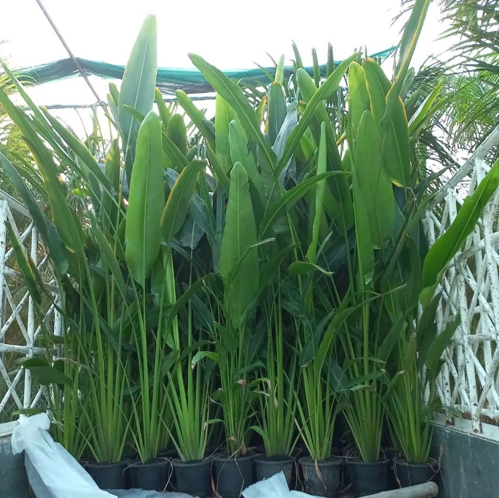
* **depth at the green leaf seen at (x=145, y=199):** 3.11 meters
* **depth at the black plastic nursery pot seen at (x=109, y=474):** 3.13 meters
* **depth at the plant pot rim seen at (x=106, y=463):** 3.18 meters
* **depth at the row of black pots seen at (x=259, y=470):** 3.13 meters
* **depth at pixel (x=236, y=179):** 2.92 meters
* **depth at pixel (x=330, y=184):** 3.21 meters
